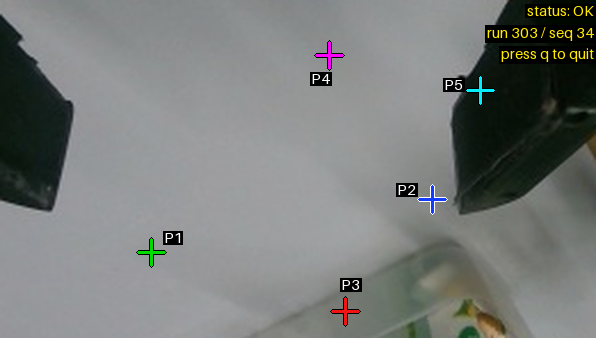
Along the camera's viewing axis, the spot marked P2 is 31 cm out.
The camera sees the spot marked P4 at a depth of 23 cm.
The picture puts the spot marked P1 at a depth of 31 cm.
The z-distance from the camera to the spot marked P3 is 35 cm.
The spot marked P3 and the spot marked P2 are 10 cm apart.
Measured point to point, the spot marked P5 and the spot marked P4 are 16 cm apart.
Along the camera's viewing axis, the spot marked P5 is 8 cm out.
